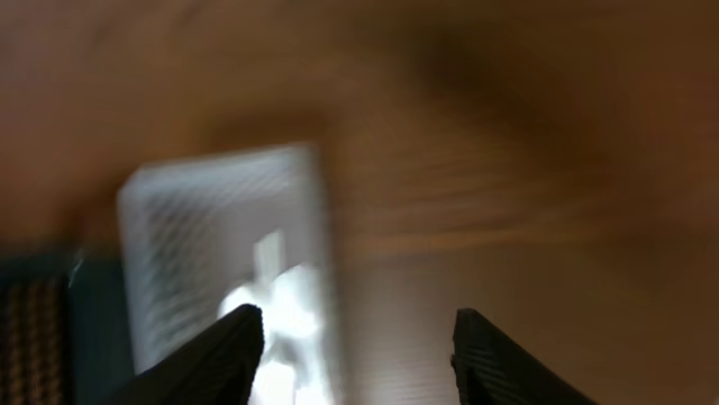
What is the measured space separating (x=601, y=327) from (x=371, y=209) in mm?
213

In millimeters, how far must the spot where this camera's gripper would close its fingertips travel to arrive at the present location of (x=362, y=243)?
222

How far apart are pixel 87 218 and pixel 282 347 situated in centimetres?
22.0

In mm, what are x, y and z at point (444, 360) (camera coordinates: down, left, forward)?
(135, -75, 307)

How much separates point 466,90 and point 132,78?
310 millimetres

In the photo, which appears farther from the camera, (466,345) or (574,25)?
(574,25)

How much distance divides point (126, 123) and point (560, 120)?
0.391 metres

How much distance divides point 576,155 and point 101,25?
17.80 inches

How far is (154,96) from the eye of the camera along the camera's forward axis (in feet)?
1.115

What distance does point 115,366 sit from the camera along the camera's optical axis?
0.325 metres

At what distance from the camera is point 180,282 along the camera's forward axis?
293mm

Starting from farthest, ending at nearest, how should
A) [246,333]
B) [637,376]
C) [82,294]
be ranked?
[82,294] > [637,376] > [246,333]

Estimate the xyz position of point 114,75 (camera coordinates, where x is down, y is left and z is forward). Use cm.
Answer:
(-11.9, 23.0, 34.4)

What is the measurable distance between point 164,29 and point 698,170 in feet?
1.585

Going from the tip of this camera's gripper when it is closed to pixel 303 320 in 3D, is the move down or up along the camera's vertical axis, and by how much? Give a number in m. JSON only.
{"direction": "down", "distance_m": 0.068}

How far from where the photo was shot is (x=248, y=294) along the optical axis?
0.316 m

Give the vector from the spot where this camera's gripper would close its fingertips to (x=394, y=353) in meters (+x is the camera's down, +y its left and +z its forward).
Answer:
(0.096, -0.033, 0.216)

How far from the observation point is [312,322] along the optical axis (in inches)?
12.35

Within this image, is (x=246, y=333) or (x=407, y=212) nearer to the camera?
(x=246, y=333)

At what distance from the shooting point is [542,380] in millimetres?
62

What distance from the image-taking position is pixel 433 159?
315mm

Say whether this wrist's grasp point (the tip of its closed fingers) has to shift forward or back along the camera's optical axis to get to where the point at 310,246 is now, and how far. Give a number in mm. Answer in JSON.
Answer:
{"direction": "forward", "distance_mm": 223}

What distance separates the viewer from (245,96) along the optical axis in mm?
333

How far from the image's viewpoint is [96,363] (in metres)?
0.322

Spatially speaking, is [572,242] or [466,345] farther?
[572,242]

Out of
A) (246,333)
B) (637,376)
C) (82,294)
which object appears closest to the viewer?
(246,333)

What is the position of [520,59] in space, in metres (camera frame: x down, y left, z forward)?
(-0.122, -0.142, 0.313)
